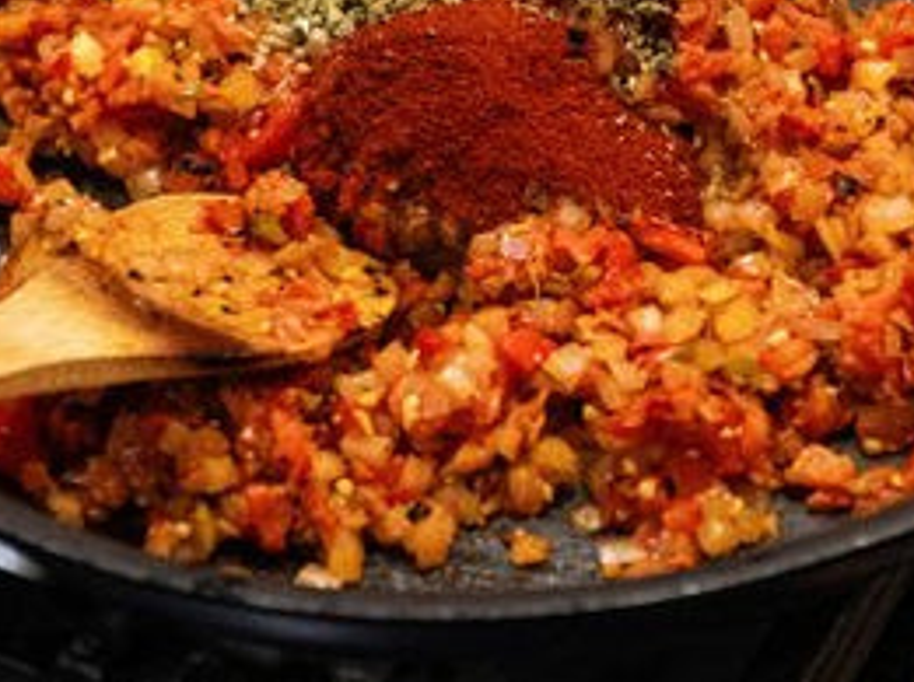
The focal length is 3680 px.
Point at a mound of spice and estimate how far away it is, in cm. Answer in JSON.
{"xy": [478, 127], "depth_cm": 66.4}
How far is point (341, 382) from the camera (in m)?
0.648
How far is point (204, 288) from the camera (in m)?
0.644
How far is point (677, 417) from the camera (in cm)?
63.0
